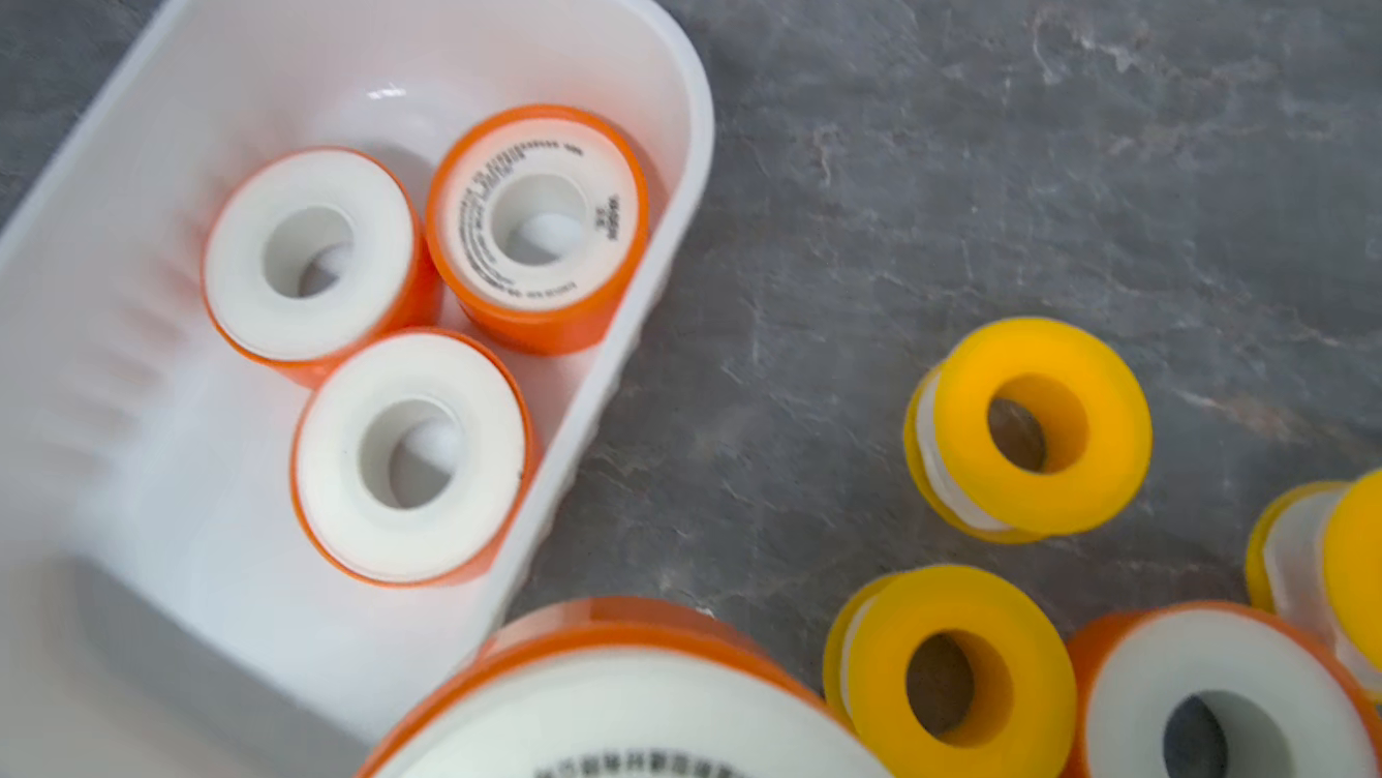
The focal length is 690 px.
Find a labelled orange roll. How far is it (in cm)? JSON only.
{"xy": [538, 214], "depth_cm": 23.0}
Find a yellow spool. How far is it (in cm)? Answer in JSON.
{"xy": [1026, 361], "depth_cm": 19.7}
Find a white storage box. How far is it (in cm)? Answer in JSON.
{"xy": [96, 667], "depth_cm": 21.5}
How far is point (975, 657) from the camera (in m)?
0.19
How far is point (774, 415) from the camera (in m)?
0.22
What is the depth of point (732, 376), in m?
0.23
